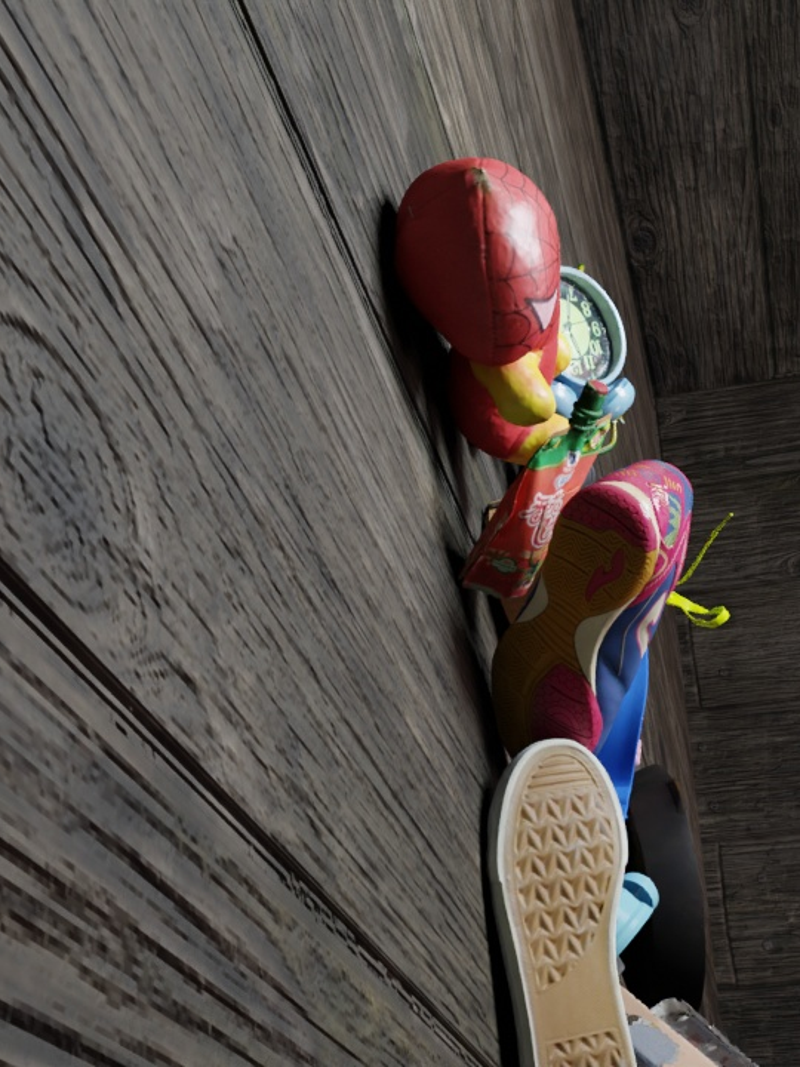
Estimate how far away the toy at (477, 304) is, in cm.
83.9
